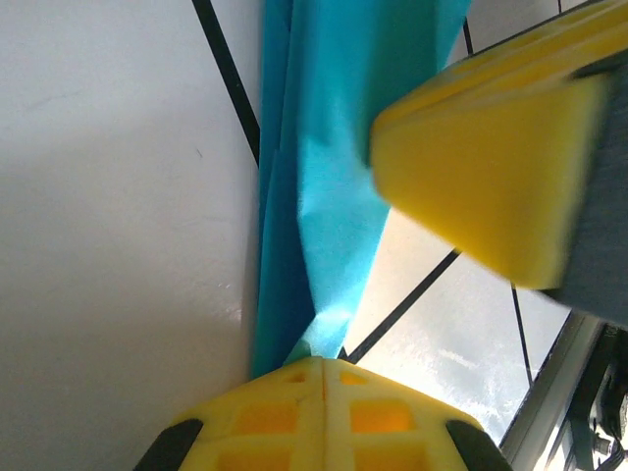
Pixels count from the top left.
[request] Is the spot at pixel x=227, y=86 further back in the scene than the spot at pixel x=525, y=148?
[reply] yep
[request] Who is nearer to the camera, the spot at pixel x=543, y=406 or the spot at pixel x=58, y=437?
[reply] the spot at pixel x=58, y=437
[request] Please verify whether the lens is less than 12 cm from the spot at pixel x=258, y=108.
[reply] yep
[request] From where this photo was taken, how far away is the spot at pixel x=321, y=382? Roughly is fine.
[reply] ~8 cm
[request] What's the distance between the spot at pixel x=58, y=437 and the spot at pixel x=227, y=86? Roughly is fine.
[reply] ~7 cm
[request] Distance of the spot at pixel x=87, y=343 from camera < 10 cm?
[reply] yep
